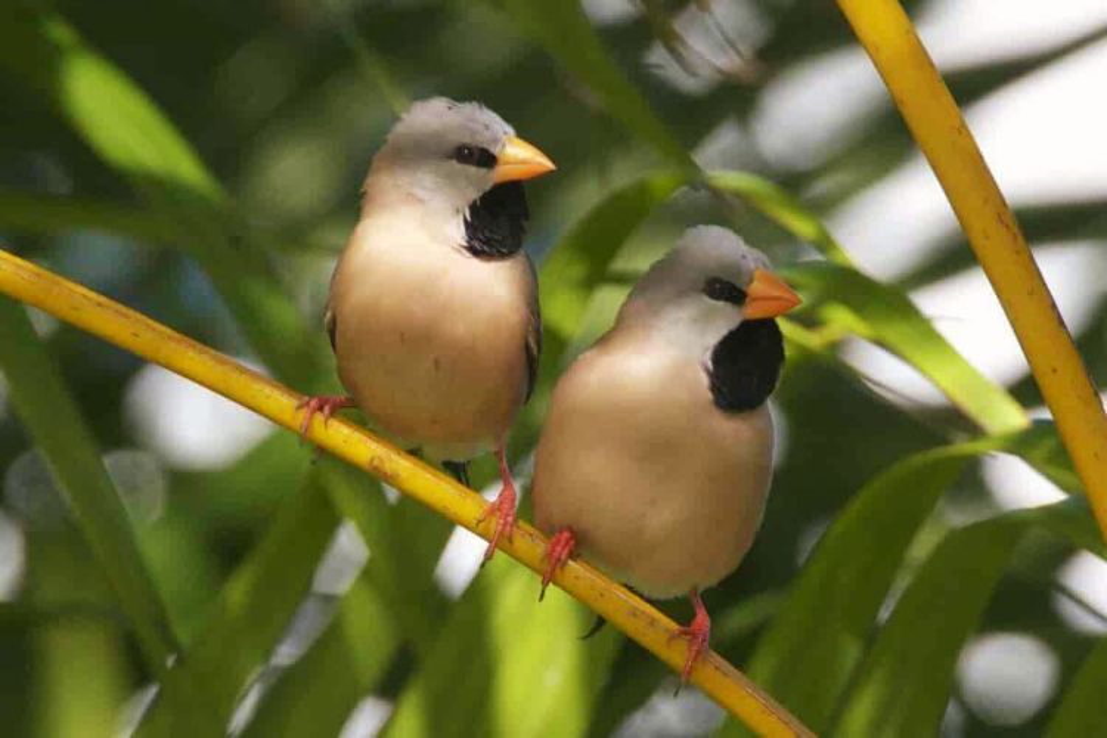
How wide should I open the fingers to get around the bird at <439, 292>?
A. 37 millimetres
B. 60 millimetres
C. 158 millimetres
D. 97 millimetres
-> A. 37 millimetres
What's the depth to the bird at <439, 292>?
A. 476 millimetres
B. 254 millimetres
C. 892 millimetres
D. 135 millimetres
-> A. 476 millimetres
